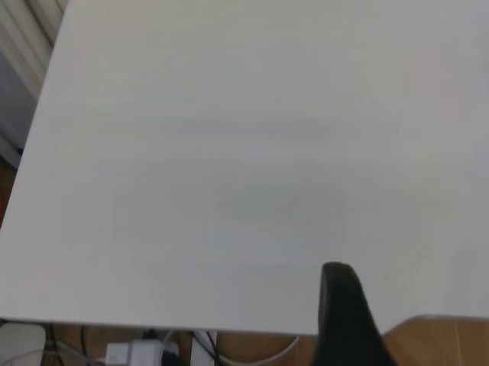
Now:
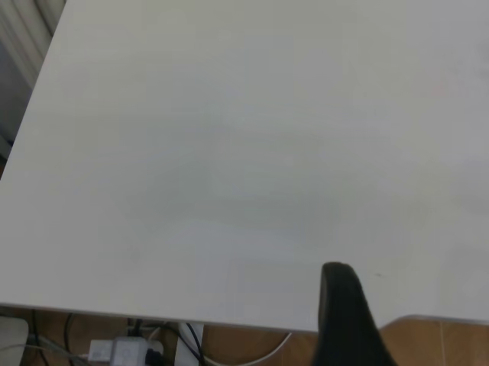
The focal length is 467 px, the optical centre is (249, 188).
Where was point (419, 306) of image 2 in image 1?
[426, 306]
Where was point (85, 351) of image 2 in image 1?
[103, 355]
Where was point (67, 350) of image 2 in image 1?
[85, 354]
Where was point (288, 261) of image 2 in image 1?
[293, 265]
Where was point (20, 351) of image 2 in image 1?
[38, 357]
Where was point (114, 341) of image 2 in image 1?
[130, 343]
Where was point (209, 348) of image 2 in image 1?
[224, 347]
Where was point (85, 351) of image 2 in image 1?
[102, 354]
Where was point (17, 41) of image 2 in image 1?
[19, 54]
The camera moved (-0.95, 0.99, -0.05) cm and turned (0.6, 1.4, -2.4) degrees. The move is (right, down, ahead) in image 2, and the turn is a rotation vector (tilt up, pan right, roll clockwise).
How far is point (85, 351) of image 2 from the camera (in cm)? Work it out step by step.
In image 1: (103, 355)
Lens distortion: small
Without the rotation = (103, 355) rotated by (-0.6, -1.4, 2.4) degrees = (83, 355)
Shift in y = 355 - 351 = 4 px, too small to triangulate
Depth by eye ≈ 147.2 cm
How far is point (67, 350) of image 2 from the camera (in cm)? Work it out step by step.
In image 1: (85, 354)
Lens distortion: small
Without the rotation = (85, 354) rotated by (-0.6, -1.4, 2.4) degrees = (64, 354)
Shift in y = 354 - 350 = 4 px, too small to triangulate
Depth by eye ≈ 147.5 cm
